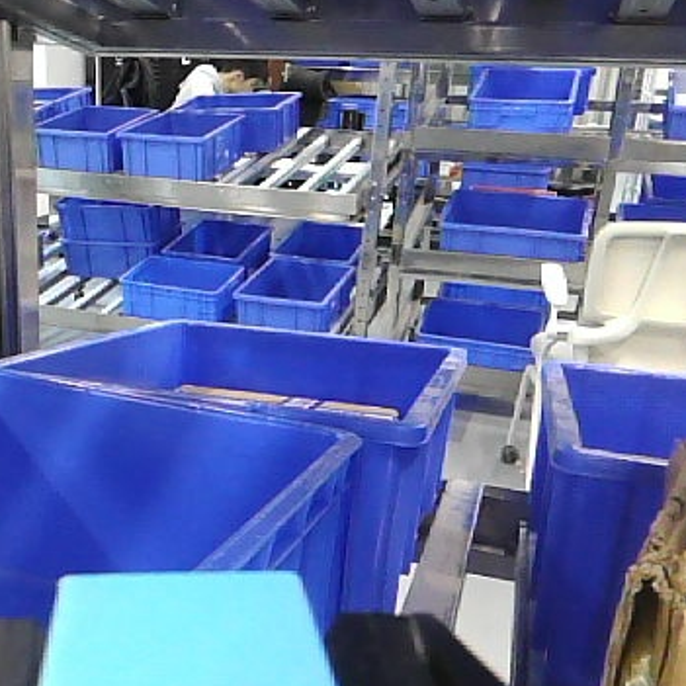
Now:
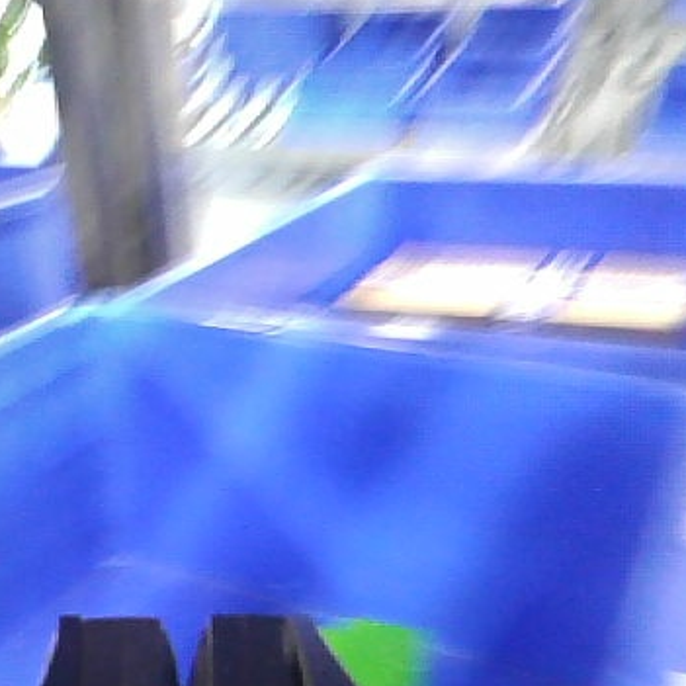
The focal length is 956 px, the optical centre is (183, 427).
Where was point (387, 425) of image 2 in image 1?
[162, 454]
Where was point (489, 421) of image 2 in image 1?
[226, 451]
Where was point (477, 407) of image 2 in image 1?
[219, 442]
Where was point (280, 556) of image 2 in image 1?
[83, 556]
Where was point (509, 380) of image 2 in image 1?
[238, 423]
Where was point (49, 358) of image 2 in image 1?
out of view
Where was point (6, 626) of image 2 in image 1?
out of view
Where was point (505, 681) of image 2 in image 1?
hidden
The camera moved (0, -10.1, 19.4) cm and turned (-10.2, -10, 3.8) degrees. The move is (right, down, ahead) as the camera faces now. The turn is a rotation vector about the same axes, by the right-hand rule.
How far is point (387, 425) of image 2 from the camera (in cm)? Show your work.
Match in image 1: (162, 454)
Lens distortion: small
Without the rotation = (162, 454) rotated by (10.2, 10, -3.8) degrees = (327, 277)
Disparity in y = 277 - 425 = -148 px
Pixels from centre = 277 - 427 = -150 px
Depth = (focal length * move down - pixels from centre * move ahead) / disparity = (956 * (-10.1) - (-150) * 19.4) / (-148) = (-9655.6 - (-2910)) / (-148) = -6745.6 / (-148) = 45.6 cm
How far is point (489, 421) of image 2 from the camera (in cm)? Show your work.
Match in image 1: (226, 451)
Lens distortion: small
Without the rotation = (226, 451) rotated by (10.2, 10, -3.8) degrees = (394, 269)
Disparity in y = 269 - 421 = -152 px
Pixels from centre = 269 - 427 = -158 px
Depth = (focal length * move down - pixels from centre * move ahead) / disparity = (956 * (-10.1) - (-158) * 19.4) / (-152) = (-9655.6 - (-3065.2)) / (-152) = -6590.4 / (-152) = 43.4 cm
